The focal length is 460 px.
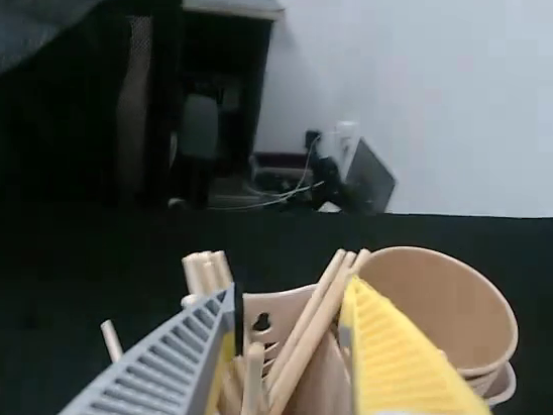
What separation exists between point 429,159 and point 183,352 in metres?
1.043

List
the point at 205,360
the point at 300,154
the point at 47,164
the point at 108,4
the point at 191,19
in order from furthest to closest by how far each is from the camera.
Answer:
the point at 300,154 > the point at 191,19 > the point at 47,164 > the point at 108,4 > the point at 205,360

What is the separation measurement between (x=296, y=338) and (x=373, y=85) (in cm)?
113.8

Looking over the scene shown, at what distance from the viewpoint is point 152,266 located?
0.452 m

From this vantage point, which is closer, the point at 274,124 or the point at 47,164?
the point at 47,164

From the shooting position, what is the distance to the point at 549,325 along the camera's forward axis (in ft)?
1.567

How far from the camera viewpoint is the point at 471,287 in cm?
23.2

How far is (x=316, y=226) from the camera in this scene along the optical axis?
54.4 cm

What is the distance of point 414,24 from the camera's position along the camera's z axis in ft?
3.610

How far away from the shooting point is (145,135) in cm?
60.3

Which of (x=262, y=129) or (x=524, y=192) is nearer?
(x=524, y=192)

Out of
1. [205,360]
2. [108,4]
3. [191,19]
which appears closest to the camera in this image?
[205,360]

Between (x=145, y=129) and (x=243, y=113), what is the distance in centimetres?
93.4

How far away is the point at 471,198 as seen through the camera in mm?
942

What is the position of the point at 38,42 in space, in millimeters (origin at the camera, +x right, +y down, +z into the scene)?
(-198, -137, 382)

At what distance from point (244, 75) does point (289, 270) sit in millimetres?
1070

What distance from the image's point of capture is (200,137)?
0.790m

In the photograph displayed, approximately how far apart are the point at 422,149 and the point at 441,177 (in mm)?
93

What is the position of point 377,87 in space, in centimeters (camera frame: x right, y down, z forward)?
(27.5, -32.6, 125.5)

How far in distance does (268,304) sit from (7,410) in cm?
22.4

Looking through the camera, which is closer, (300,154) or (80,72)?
(80,72)

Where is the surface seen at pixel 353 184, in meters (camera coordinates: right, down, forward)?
(0.234, -0.070, 1.395)

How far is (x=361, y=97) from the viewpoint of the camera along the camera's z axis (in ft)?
4.371
